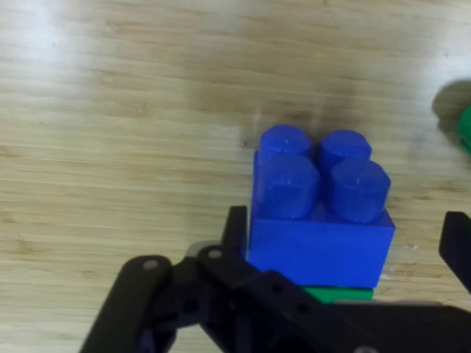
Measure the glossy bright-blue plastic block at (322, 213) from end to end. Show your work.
Real size ~ 7.4 cm
Edges: (318, 285), (327, 135)
Apparent size = sqrt((327 - 318)**2 + (285 - 135)**2) = 150 px
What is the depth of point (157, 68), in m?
0.179
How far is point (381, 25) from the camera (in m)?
0.171
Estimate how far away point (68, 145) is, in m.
0.200
